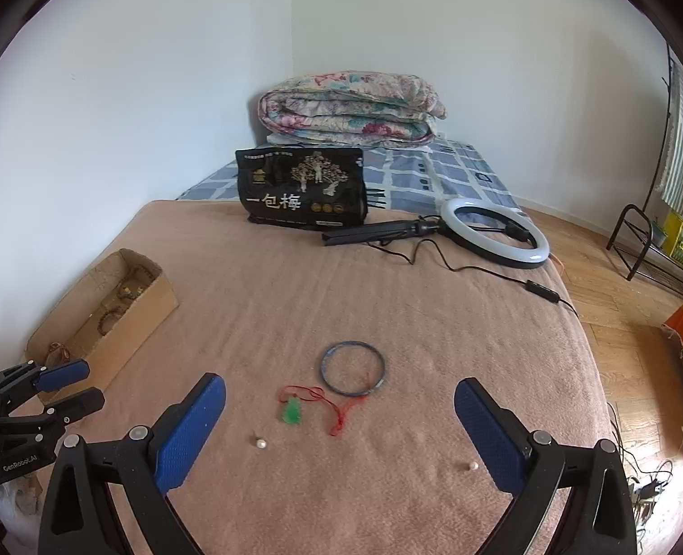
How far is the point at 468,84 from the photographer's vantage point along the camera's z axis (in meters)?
1.10

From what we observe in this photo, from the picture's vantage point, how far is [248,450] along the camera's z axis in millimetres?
213

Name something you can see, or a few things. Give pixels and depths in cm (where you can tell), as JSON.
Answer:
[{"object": "pink blanket", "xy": [335, 297], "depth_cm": 37.2}, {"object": "white ring light", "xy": [495, 231]}, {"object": "wooden floor", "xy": [628, 324]}, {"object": "folded floral quilt", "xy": [351, 110], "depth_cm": 95.2}, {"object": "black snack bag", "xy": [302, 188], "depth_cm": 45.9}, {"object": "blue checked sheet", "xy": [461, 171], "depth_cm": 88.2}]

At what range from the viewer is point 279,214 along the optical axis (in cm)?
49.9

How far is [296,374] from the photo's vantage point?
0.926ft

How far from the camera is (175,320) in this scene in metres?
0.33

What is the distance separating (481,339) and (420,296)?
104 millimetres

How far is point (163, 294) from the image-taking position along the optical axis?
320 millimetres

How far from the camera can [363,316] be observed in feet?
1.14

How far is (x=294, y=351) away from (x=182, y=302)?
19.6 centimetres

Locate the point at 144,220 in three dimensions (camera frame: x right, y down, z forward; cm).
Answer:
(-48.5, -15.0, 55.0)

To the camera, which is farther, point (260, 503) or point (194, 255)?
point (194, 255)

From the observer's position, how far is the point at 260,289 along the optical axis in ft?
1.25

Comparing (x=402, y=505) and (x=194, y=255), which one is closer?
(x=402, y=505)

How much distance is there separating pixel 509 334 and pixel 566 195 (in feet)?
5.57

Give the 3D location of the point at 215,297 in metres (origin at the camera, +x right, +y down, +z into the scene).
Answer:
(-0.180, 0.027, 0.369)

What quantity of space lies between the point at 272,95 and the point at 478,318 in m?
1.08

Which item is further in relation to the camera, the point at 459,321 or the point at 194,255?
the point at 194,255
